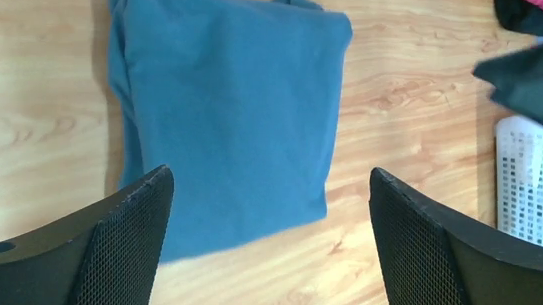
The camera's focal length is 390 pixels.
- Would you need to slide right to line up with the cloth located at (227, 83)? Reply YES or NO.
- NO
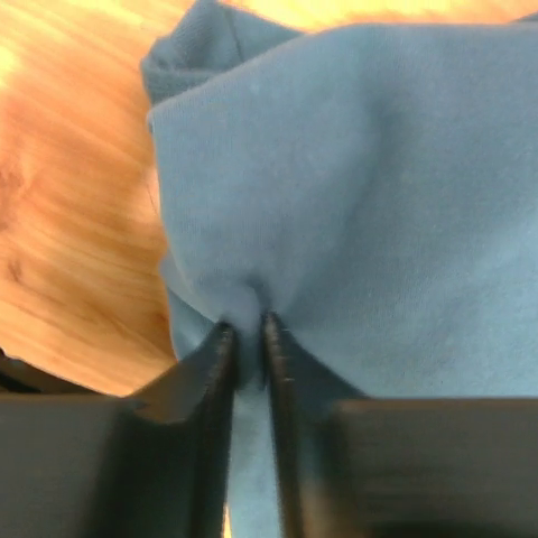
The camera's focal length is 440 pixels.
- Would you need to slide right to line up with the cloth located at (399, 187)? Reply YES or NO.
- YES
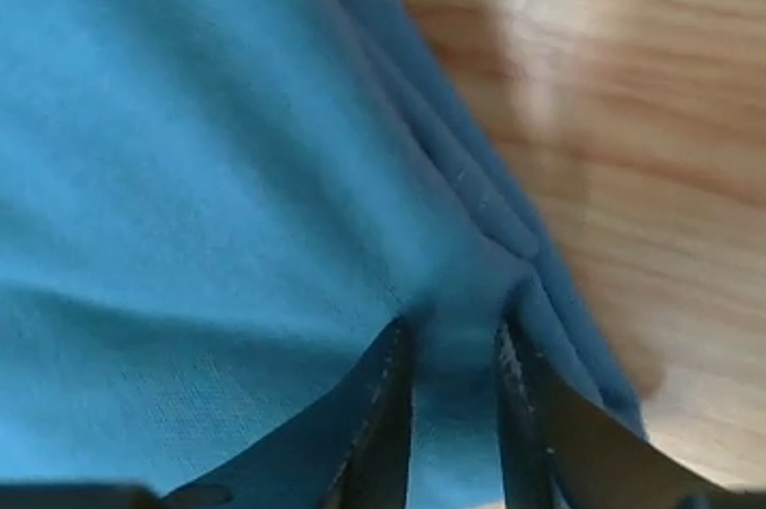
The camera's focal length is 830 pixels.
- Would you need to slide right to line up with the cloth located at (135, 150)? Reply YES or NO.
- NO
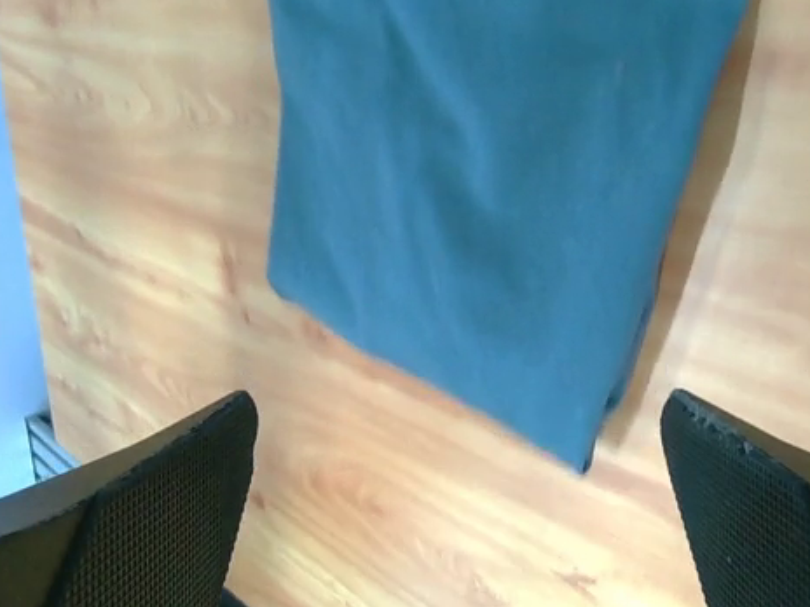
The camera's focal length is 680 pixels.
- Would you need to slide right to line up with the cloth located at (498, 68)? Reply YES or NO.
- YES
